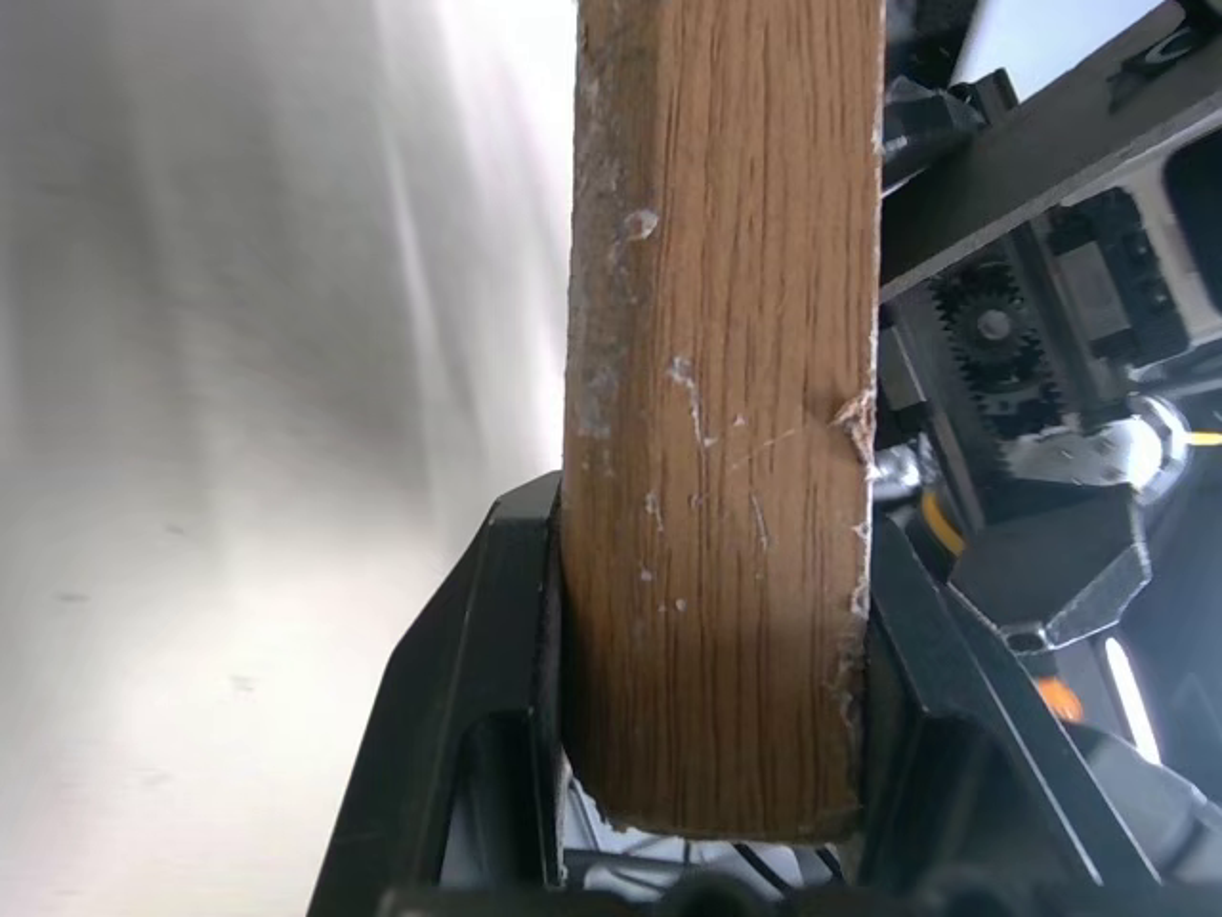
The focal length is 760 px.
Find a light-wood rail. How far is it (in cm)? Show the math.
Location: (724, 421)
Edges: (566, 413), (873, 423)
Span in pixels = √((873 - 566)² + (423 - 413)²) = 307 px
Actual span ≈ 2.7 cm
Distance from the camera = focal length · actual span / span in pixels = 760 · 2.7 / 307 = 6.7 cm
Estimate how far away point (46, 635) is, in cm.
10.6
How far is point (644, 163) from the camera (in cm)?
6.5
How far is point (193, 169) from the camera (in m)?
0.148
